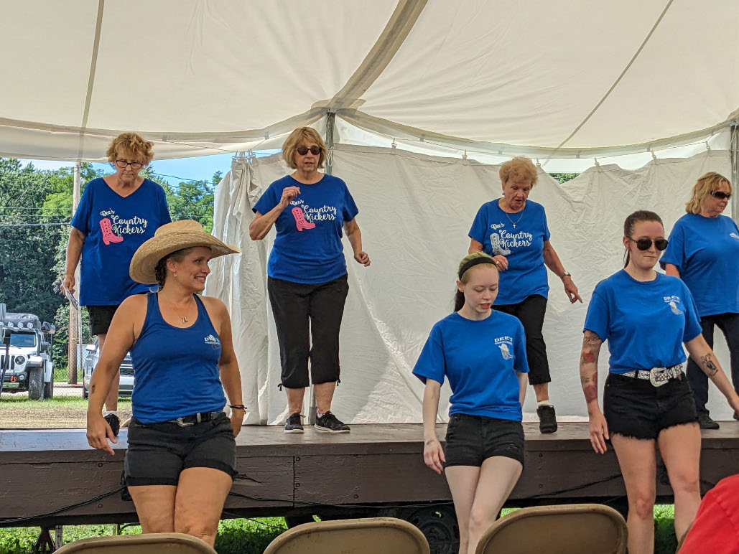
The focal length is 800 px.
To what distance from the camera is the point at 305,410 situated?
572 cm

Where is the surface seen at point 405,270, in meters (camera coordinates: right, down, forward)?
(0.27, -0.05, 6.03)

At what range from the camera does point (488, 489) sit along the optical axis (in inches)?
124

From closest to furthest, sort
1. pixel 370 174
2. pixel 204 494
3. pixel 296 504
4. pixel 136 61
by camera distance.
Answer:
pixel 204 494
pixel 296 504
pixel 136 61
pixel 370 174

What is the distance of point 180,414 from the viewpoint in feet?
9.28

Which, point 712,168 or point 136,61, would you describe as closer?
point 136,61

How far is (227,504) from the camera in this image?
3.83 meters

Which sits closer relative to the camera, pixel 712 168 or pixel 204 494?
pixel 204 494

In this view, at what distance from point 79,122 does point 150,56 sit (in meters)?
0.96

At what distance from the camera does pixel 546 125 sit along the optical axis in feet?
20.4

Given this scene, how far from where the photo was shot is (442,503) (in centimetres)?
423

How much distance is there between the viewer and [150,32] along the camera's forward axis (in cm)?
448

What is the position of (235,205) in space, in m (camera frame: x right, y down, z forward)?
(-0.94, -0.51, 5.63)

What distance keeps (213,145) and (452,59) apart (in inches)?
72.7

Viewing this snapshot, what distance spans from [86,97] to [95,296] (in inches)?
68.6

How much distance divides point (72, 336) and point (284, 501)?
18.6 metres

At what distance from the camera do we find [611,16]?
16.2 ft

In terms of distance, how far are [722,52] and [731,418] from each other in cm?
279

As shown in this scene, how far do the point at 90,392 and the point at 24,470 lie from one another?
0.99m

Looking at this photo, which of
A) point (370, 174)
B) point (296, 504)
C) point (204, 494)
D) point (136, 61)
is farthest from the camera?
point (370, 174)

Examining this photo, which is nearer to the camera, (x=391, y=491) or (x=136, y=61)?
(x=391, y=491)

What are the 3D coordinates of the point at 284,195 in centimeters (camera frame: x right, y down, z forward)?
(-44, -42, 413)

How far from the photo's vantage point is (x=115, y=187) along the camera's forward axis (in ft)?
13.3
